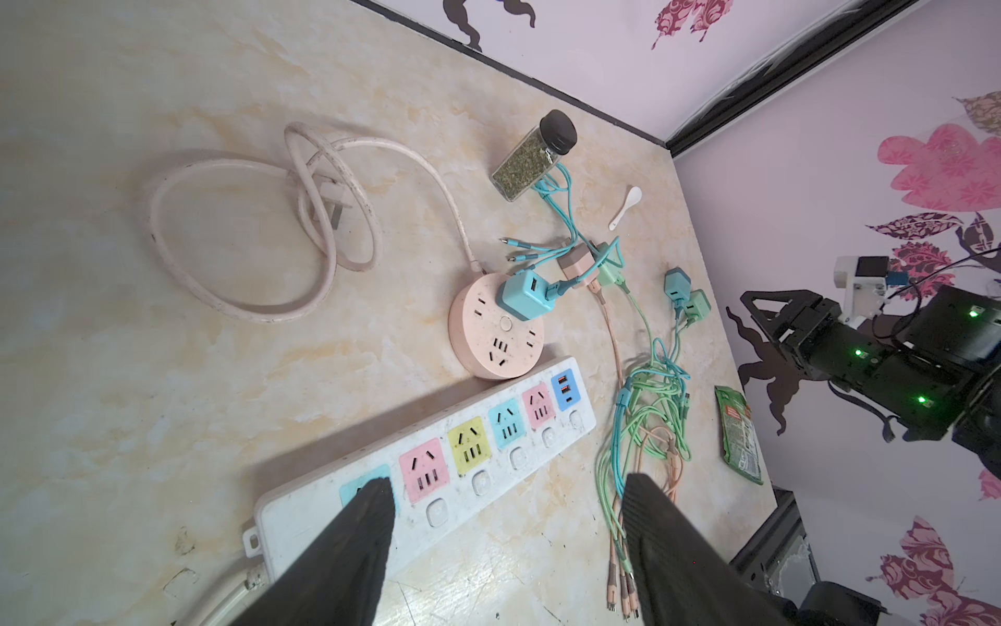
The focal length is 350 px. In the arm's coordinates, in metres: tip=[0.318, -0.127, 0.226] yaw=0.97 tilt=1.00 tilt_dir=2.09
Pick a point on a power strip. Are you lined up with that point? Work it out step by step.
Power strip: pixel (467, 453)
Spot straight below the gripper: (348, 473)
Offset right in the image ≈ 0.092 m
Offset up in the image ≈ 0.011 m
Image right, in the arm's axes = (cos(yaw), sin(yaw)) = (cos(0.97), sin(0.97)) = (0.565, 0.825)
Image up, in the arm's axes = (-sin(yaw), cos(yaw)) = (-0.825, 0.565)
Move = offset right · image right + offset up · image up = 0.092 · (0.565, 0.825) + 0.011 · (-0.825, 0.565) = (0.043, 0.082) m
New position = tip + move = (0.318, -0.127) + (0.043, 0.082) = (0.361, -0.045) m
Length of the move = √(0.043² + 0.082²) = 0.093 m
Lined up (within 0.02 m)? 0.093 ≥ 0.02, so no
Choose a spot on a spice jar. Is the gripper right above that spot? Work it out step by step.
Spice jar: pixel (550, 140)
Spot straight below the gripper: (348, 473)
Offset right in the image ≈ 0.138 m
Offset up in the image ≈ 0.291 m
Image right, in the arm's axes = (cos(yaw), sin(yaw)) = (cos(0.97), sin(0.97)) = (0.565, 0.825)
Image up, in the arm's axes = (-sin(yaw), cos(yaw)) = (-0.825, 0.565)
Move = offset right · image right + offset up · image up = 0.138 · (0.565, 0.825) + 0.291 · (-0.825, 0.565) = (-0.162, 0.278) m
New position = tip + move = (0.318, -0.127) + (-0.162, 0.278) = (0.156, 0.151) m
Length of the move = √((-0.162)² + 0.278²) = 0.322 m
Lined up (within 0.02 m)? 0.322 ≥ 0.02, so no
